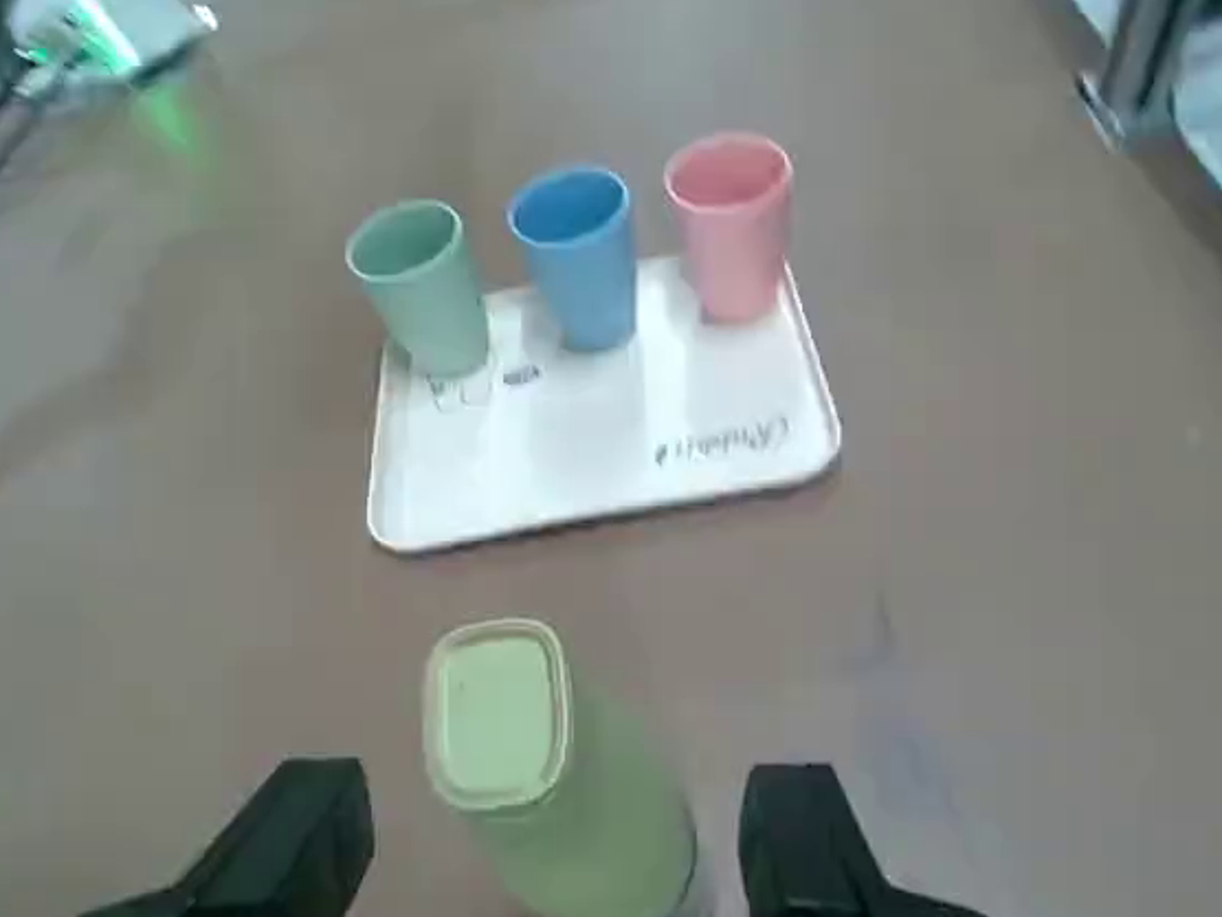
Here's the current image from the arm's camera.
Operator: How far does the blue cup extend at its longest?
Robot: Roughly 11.9 cm at its longest.
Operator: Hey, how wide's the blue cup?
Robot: About 7.0 cm, judging by the image.
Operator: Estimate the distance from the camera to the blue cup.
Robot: Roughly 58.1 cm from the viewpoint.
